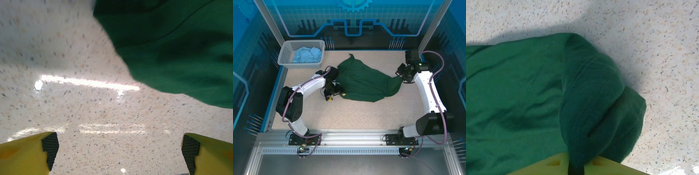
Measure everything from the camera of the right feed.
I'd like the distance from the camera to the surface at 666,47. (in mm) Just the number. 283
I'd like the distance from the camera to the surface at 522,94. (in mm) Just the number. 342
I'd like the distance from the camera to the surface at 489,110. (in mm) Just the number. 365
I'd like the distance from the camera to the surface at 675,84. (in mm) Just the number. 283
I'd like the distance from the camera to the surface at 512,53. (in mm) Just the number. 336
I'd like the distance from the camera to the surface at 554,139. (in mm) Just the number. 328
